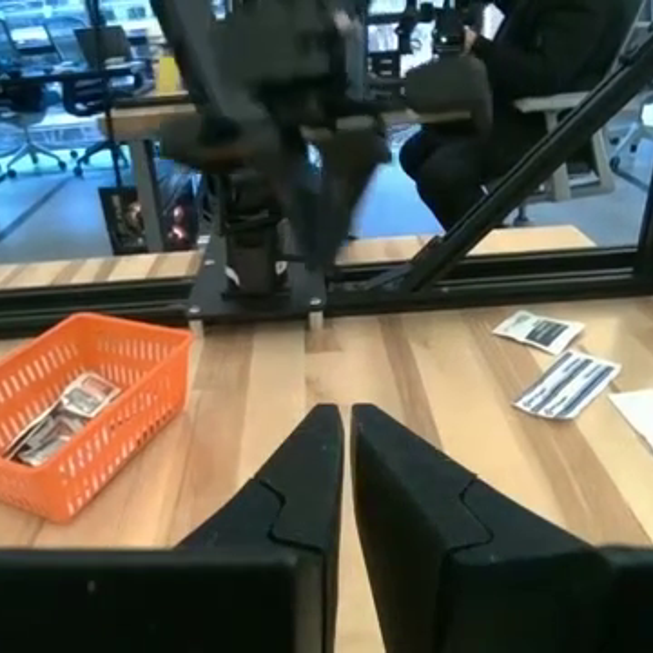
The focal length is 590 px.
Operator: gripper has to go right for the orange tray near column 57, row 416?
Robot: no
Operator: Is the gripper going to be short of the orange tray near column 57, row 416 even after moving 600mm in the direction it points?
Robot: no
